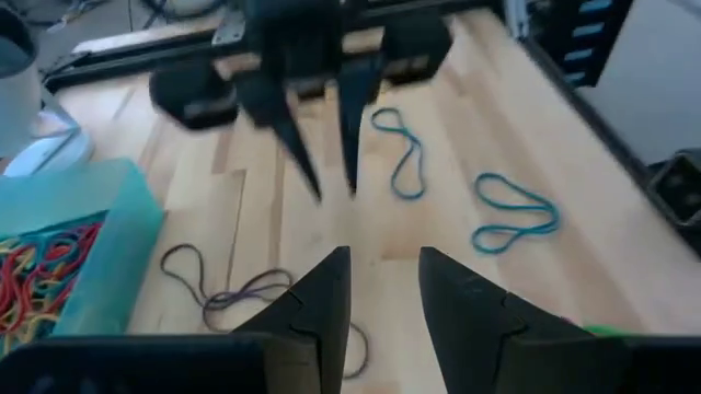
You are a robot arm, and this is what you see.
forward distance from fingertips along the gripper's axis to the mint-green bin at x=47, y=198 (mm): 237
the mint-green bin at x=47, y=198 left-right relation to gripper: left
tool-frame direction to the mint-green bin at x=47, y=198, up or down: down
